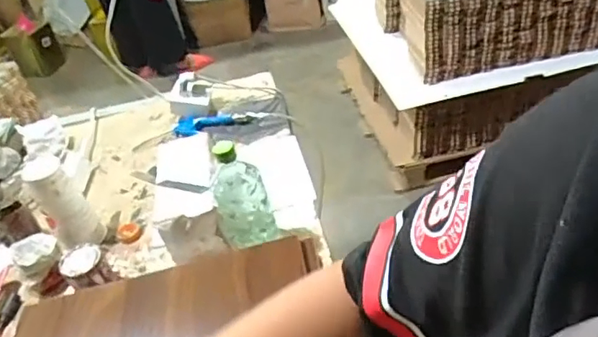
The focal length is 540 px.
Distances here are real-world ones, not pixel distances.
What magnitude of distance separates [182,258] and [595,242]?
0.723 meters

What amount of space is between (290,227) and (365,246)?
1.630 ft

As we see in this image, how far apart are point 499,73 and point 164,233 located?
65.01 inches

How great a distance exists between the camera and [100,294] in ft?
2.022

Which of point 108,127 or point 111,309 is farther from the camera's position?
point 108,127

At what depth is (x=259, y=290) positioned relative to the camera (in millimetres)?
611

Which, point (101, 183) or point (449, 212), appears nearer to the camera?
point (449, 212)

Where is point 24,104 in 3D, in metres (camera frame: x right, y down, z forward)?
(-1.258, -0.292, 2.459)

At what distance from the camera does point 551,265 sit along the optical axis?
19.2cm

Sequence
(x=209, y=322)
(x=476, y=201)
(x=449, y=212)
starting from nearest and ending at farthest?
(x=476, y=201), (x=449, y=212), (x=209, y=322)

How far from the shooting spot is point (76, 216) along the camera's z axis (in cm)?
94.8

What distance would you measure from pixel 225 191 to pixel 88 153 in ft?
1.901

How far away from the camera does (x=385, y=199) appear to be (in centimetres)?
211.2

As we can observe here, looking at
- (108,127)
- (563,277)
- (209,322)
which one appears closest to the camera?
(563,277)

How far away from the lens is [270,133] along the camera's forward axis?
116.5 centimetres

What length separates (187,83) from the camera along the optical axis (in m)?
1.274

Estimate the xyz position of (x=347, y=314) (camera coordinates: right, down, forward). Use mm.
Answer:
(36, 109, 401)

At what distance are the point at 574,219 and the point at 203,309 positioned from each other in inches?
19.19

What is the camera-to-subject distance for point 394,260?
1.203 ft

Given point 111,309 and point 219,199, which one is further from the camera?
point 219,199

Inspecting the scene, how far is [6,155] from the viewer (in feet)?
3.878

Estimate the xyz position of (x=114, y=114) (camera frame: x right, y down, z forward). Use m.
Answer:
(-0.483, -0.141, 1.406)

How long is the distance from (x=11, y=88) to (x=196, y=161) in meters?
1.840
